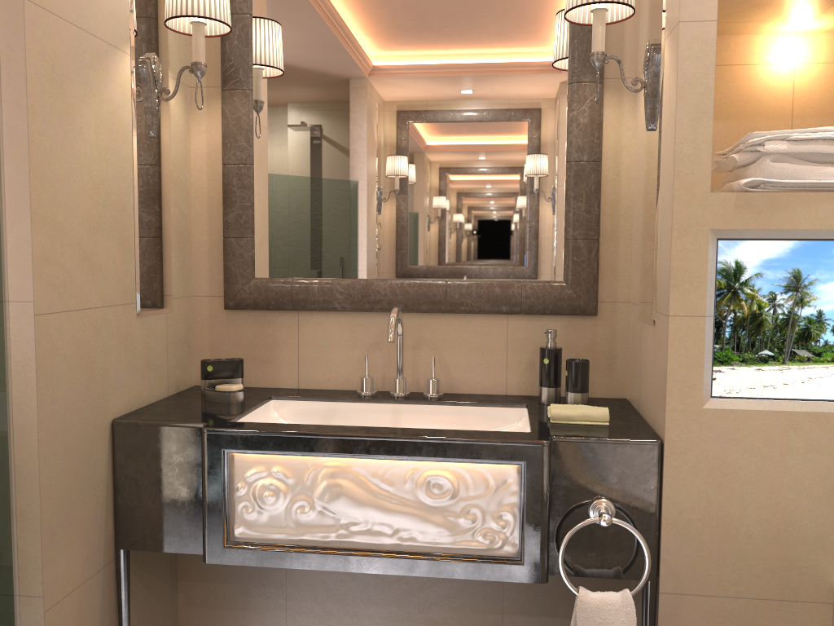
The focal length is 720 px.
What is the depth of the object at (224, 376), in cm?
213.4
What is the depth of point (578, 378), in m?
1.93
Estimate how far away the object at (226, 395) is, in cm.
204.3
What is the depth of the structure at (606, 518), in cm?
163.1
